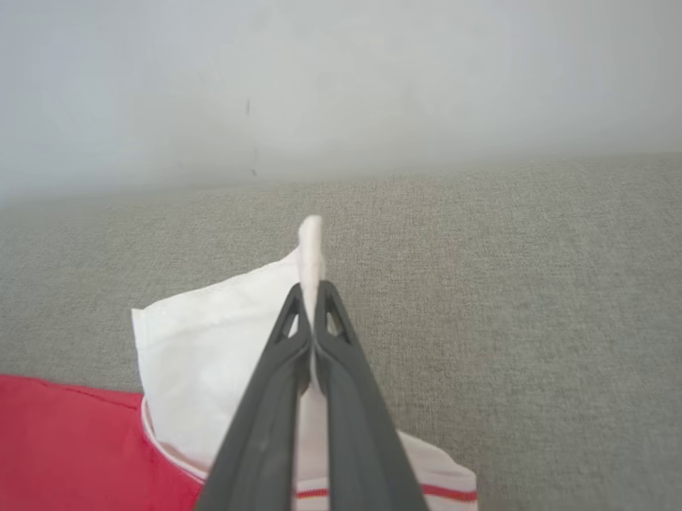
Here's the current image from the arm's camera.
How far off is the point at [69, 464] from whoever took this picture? Looks like 16.8 centimeters.
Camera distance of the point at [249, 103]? Close to 38.5 centimeters.
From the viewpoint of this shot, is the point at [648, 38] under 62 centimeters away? yes
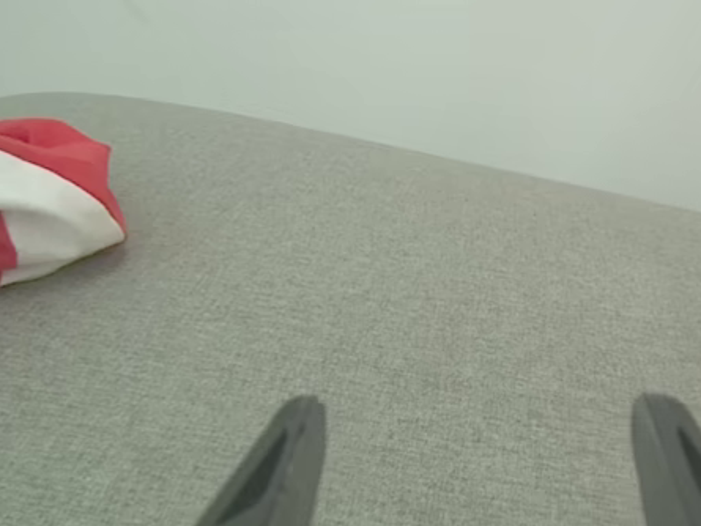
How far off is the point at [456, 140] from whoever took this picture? Looks like 64.8 centimeters.
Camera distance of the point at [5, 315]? Close to 27.8 centimeters.
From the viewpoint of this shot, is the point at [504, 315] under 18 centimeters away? no
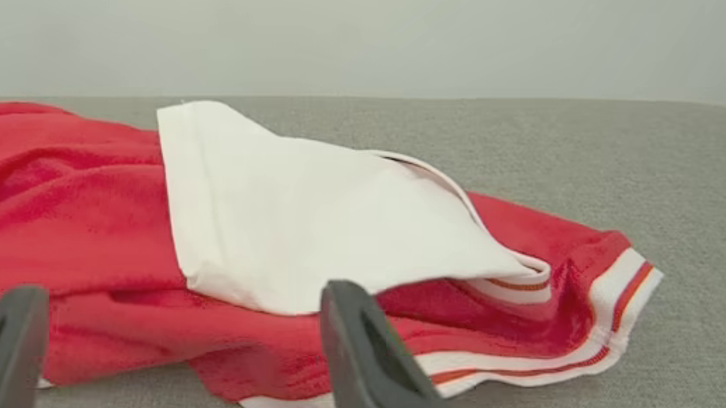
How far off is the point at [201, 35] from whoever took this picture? Looks like 61.7 centimeters.
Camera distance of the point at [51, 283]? Close to 20.4 centimeters.
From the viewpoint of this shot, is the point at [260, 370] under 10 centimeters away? no
